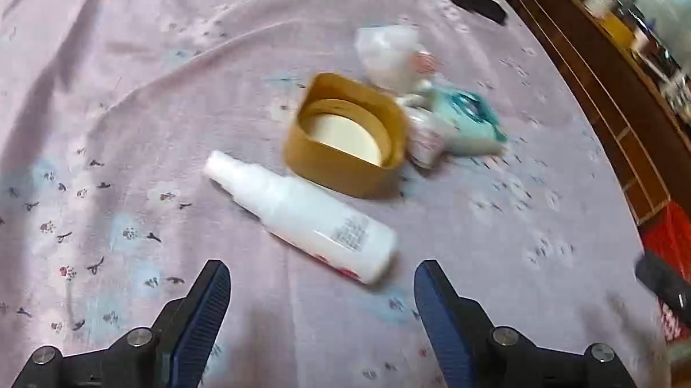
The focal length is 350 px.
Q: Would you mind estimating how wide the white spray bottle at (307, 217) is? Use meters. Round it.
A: 0.03 meters
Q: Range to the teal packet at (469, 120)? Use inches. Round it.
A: 10 inches
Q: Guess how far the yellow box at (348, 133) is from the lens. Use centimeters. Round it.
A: 23 centimeters
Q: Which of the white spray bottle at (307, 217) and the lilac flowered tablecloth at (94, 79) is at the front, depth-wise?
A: the white spray bottle
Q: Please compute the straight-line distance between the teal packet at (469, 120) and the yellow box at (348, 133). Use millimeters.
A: 99 millimeters
